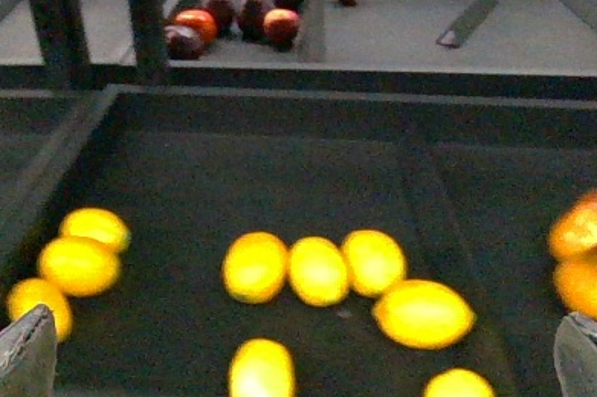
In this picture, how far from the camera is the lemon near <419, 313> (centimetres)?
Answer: Maybe 58.8 cm.
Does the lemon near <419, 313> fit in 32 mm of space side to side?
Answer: no
